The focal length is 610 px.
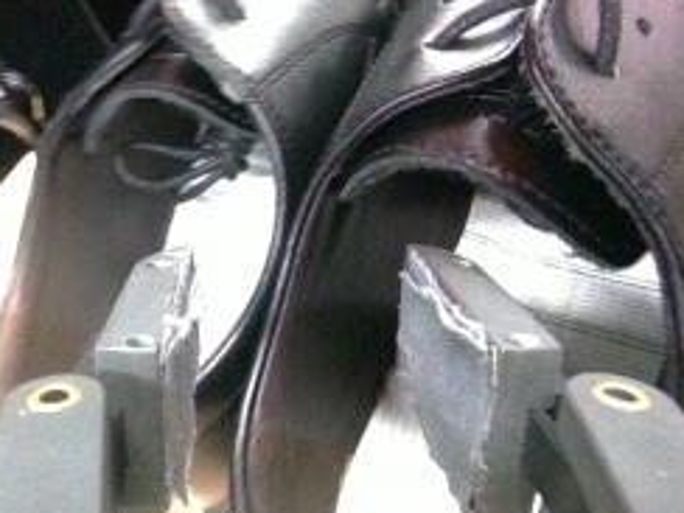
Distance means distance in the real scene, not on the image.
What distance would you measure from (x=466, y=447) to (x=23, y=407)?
0.178 ft

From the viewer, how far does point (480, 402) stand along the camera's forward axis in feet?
0.247

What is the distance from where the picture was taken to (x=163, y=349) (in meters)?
0.072

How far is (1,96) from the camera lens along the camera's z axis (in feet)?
0.604

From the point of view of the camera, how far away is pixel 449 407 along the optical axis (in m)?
0.084

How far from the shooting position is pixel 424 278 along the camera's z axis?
97mm

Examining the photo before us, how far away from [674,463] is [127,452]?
5.7 cm

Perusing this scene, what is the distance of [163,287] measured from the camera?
8.7cm

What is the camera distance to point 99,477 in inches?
2.15

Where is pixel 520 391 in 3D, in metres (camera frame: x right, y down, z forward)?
(0.020, 0.015, 0.073)

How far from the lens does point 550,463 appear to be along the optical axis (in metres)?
0.069

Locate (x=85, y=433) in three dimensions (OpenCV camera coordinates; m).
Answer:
(-0.027, 0.018, 0.060)

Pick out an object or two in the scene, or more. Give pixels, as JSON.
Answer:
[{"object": "black shoe", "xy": [441, 138]}]
